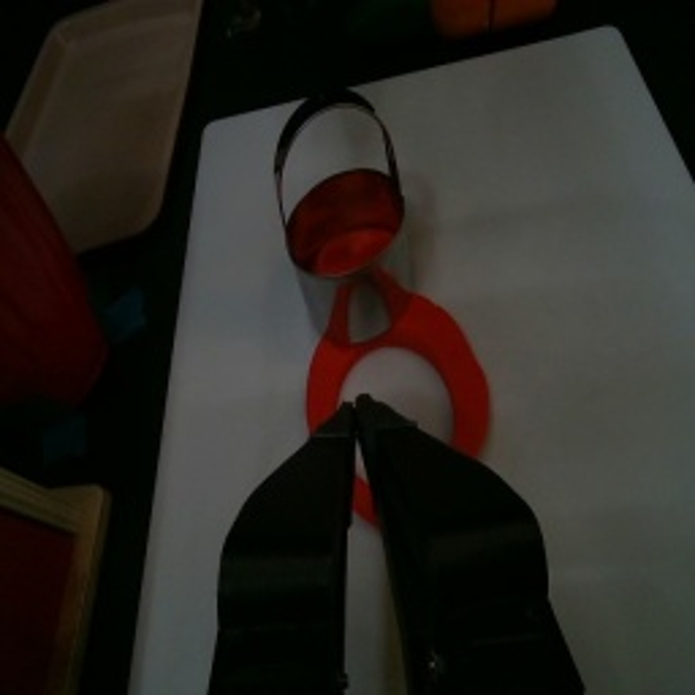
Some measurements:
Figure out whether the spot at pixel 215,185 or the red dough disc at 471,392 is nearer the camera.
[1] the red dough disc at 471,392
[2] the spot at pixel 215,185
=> 1
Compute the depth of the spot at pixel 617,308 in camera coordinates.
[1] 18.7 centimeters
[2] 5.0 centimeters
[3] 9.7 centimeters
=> 1
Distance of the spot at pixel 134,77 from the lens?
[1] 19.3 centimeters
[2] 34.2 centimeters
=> 2
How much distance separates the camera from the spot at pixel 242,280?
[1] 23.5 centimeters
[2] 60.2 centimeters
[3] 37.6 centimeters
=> 1
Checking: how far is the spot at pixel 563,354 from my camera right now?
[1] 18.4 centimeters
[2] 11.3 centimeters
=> 1
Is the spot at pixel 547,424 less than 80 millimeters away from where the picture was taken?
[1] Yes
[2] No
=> 2
